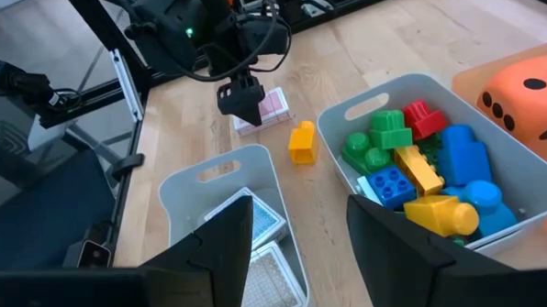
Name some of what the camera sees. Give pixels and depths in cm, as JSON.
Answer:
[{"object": "grey trays", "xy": [407, 99], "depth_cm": 35.7}, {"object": "bricks", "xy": [407, 168], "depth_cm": 32.2}]

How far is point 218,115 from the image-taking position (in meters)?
0.533

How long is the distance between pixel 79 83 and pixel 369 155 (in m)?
3.096

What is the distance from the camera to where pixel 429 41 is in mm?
491

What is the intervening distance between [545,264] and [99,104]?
2.637ft

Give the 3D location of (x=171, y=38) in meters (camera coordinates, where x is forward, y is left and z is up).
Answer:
(0.288, 0.100, 0.112)

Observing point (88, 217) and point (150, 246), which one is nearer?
point (150, 246)

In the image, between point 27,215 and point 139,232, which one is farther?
point 27,215

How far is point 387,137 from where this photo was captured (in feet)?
1.023

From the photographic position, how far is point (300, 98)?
1.626 feet

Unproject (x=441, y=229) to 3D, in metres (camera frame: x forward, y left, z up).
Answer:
(0.257, -0.146, -0.066)

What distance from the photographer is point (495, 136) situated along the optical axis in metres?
0.270

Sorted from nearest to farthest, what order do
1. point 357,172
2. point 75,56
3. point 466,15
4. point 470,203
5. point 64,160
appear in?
point 470,203
point 357,172
point 466,15
point 64,160
point 75,56

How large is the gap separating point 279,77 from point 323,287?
37.7cm

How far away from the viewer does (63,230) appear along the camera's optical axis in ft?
2.919

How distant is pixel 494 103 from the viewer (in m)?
0.304

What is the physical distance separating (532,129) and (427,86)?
104 millimetres

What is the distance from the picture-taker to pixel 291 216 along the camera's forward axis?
36.1 centimetres
